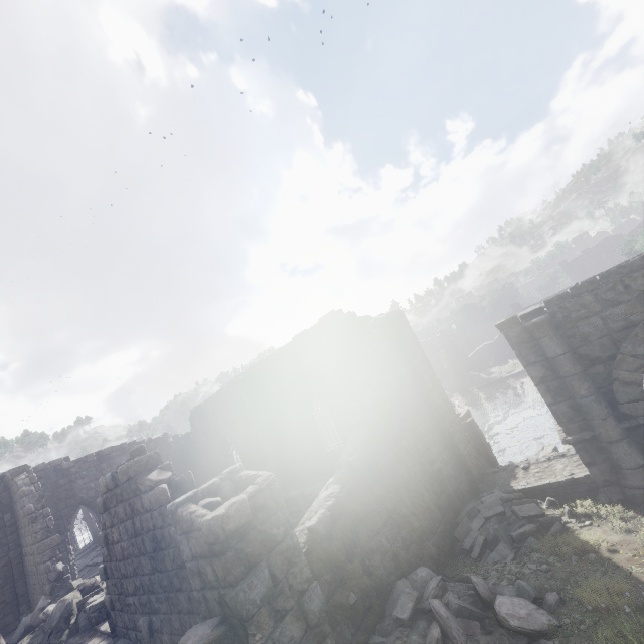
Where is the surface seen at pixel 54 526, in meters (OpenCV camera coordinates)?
(-14.78, 11.33, 17.81)

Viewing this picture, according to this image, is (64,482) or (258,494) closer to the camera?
(258,494)

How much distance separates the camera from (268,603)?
4918 millimetres

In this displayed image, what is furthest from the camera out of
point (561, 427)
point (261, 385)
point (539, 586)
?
point (261, 385)

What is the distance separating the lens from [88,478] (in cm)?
1980

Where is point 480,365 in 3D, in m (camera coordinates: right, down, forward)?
(23.96, 6.62, 48.69)

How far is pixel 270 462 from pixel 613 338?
52.4ft

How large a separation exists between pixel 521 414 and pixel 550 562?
85.9ft

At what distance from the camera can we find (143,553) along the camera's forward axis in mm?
7316

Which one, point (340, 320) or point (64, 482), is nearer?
point (340, 320)

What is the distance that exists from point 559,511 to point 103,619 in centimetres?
1416

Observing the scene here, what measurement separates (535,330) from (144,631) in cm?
1260

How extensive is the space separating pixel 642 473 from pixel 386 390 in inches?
268

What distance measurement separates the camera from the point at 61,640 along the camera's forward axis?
10.4 metres

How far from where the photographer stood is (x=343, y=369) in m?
15.3

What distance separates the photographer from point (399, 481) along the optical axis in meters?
9.18

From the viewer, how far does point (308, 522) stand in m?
6.80

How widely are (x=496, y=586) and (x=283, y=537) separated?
4.71m

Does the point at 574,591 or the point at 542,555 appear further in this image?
the point at 542,555

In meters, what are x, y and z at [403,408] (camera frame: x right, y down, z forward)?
(2.83, 3.01, 11.26)

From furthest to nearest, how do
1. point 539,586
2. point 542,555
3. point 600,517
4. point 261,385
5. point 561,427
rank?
point 261,385, point 561,427, point 600,517, point 542,555, point 539,586

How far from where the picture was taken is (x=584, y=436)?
8953mm

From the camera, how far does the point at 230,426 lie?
20781 millimetres
